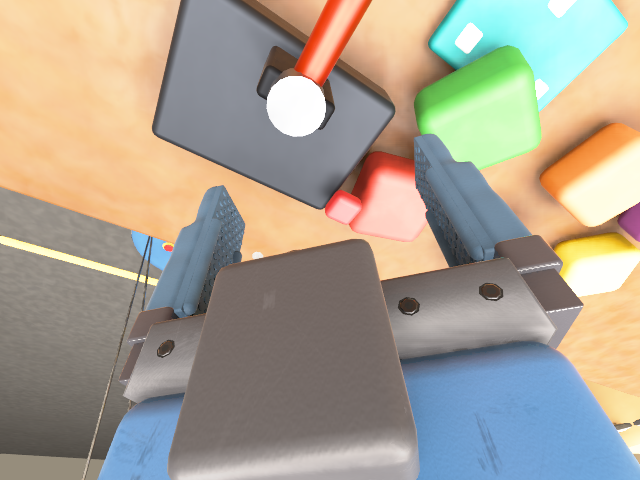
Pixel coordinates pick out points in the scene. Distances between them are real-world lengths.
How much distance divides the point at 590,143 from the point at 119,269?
1861mm

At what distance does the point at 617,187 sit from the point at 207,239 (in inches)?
16.25

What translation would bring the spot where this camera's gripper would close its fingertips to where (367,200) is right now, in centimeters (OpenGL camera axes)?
(5.0, 1.3, -16.2)

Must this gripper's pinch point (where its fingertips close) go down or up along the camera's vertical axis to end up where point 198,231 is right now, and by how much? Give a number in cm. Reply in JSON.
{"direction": "down", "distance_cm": 2.5}

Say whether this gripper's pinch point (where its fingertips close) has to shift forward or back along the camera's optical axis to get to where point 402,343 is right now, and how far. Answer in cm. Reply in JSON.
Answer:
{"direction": "back", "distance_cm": 9.3}

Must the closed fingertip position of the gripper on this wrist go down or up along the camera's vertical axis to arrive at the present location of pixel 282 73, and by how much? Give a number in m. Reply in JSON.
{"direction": "up", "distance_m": 0.071}

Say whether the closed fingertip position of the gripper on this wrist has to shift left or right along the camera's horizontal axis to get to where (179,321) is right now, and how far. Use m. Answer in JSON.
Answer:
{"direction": "left", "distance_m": 0.039}

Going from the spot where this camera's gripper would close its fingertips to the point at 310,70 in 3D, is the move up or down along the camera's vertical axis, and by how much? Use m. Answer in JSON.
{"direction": "up", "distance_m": 0.069}

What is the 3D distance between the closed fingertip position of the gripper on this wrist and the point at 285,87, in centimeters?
6.6

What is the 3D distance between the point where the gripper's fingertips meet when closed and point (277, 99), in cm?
6.5

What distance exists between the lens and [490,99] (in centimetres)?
23.5

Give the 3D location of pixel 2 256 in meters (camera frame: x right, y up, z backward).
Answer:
(-1.572, -0.082, -1.486)

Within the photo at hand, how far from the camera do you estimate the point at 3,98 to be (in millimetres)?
282

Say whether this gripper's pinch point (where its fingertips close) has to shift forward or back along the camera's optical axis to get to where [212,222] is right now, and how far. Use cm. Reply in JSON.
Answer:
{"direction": "back", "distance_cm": 2.5}

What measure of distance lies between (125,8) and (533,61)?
1.140 feet

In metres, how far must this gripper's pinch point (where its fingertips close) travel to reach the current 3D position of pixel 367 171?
0.173

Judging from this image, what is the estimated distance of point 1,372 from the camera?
2333 millimetres

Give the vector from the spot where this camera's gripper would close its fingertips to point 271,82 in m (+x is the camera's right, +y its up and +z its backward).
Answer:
(-0.030, 0.067, -0.026)

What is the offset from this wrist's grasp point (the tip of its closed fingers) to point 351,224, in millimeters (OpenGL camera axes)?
(36, -11, -189)

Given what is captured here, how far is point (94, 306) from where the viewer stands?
1.801m
